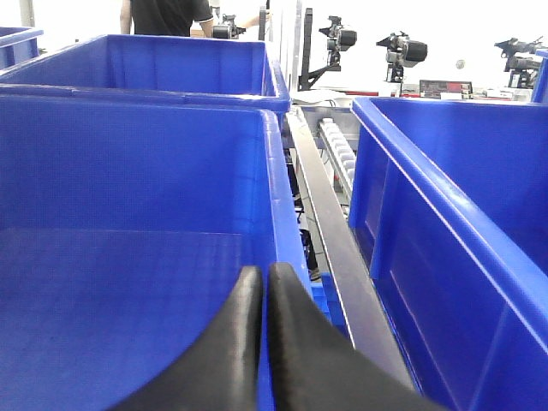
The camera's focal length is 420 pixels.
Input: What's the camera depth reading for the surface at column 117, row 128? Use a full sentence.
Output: The surface at column 117, row 128 appears at a camera distance of 45.1 cm.
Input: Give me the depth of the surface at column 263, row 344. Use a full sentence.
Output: Relative to the camera, the surface at column 263, row 344 sits at a depth of 21.5 cm.
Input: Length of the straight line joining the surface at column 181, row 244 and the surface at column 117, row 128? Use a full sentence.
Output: From the surface at column 181, row 244 to the surface at column 117, row 128 it is 14.6 cm.
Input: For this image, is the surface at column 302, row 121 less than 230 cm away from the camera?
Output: Yes
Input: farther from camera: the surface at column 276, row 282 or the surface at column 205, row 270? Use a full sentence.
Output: From the camera's viewpoint, the farther of the surface at column 276, row 282 and the surface at column 205, row 270 is the surface at column 205, row 270.
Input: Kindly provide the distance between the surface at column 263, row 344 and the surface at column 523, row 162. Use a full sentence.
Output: The surface at column 523, row 162 lies at a distance from the surface at column 263, row 344 of about 46.4 cm.
